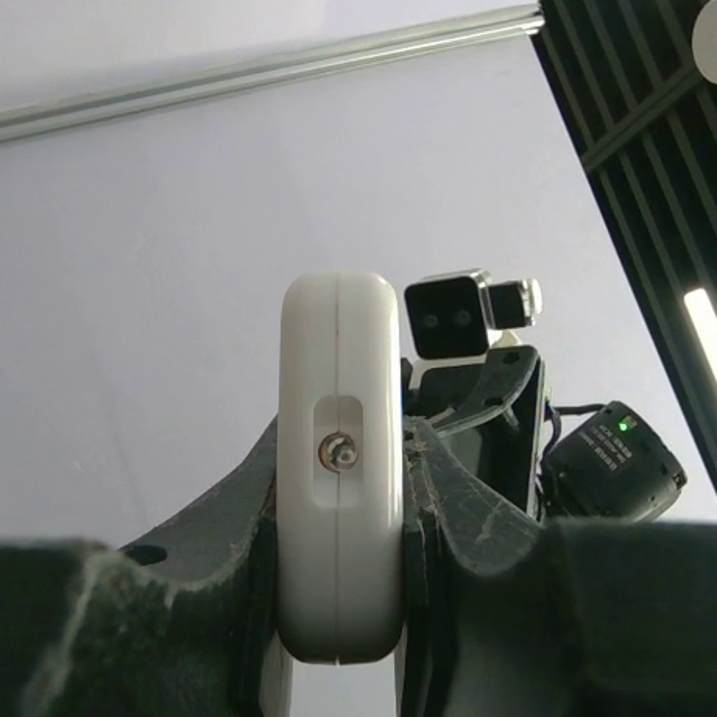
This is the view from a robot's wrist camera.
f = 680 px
(1) length the remote control please
(in cm) Just the number.
Solution: 5.2
(2) Ignore everything else; how wide is the remote control, in cm? Just the number.
Solution: 1.7
